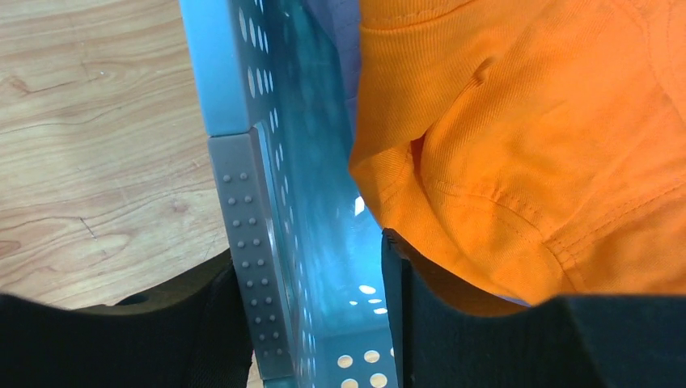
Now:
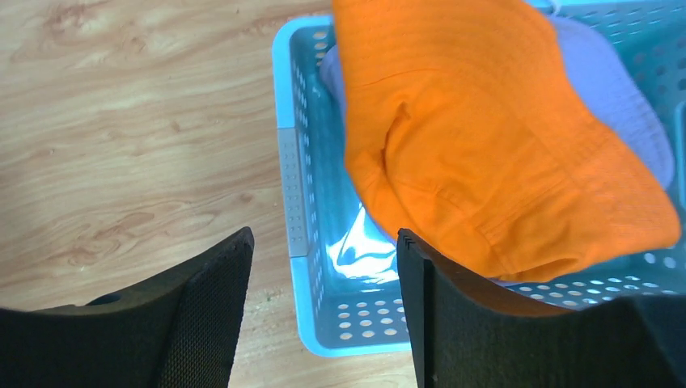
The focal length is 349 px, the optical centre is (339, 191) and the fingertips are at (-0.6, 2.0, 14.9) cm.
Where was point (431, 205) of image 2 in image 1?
[486, 219]
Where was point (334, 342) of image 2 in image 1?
out of view
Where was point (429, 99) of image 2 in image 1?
[528, 45]
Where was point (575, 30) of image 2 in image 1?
out of view
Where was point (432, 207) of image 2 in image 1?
[487, 223]
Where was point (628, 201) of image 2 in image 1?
out of view
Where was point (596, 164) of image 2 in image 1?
out of view
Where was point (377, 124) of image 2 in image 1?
[432, 102]
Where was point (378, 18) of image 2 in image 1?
out of view
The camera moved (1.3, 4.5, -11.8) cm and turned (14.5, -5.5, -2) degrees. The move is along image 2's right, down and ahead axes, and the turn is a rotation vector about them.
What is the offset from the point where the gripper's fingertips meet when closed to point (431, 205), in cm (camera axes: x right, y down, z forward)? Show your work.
Match in image 1: (486, 219)
Lens distortion: small
Without the rotation = (486, 219) rotated by (-14.5, 5.5, 2) degrees = (535, 322)
Shift in y = 322 - 205 = 117 px
Pixels from centre = 322 - 191 = 131 px
Depth = (focal length * move down - pixels from centre * move ahead) / shift = (349 * 4.5 - 131 * (-11.8)) / 117 = (1570.5 - (-1545.8)) / 117 = 3116.3 / 117 = 26.6 cm
Right of the camera = (x - centre x) * depth / focal length = (431 - 339) * 26.6 / 349 = 7.0 cm
Down from the camera = (y - centre y) * depth / focal length = (205 - 191) * 26.6 / 349 = 1.1 cm
From the fingertips = (right, down, depth) - fingertips = (7.0, 1.1, 26.6) - (-0.6, 2.0, 14.9) = (7.6, -0.9, 11.7) cm
If I closed now, would that point be between the fingertips? no
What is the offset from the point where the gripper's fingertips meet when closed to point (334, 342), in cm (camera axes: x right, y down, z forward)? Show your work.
Match in image 1: out of view, so can't triangulate
Depth: about 22.2 cm
Right of the camera = (x - centre x) * depth / focal length = (334 - 339) * 22.2 / 349 = -0.3 cm
Down from the camera = (y - centre y) * depth / focal length = (342 - 191) * 22.2 / 349 = 9.6 cm
From the fingertips = (right, down, depth) - fingertips = (-0.3, 9.6, 22.2) - (-0.6, 2.0, 14.9) = (0.3, 7.6, 7.3) cm
If I closed now, would that point be between the fingertips? no
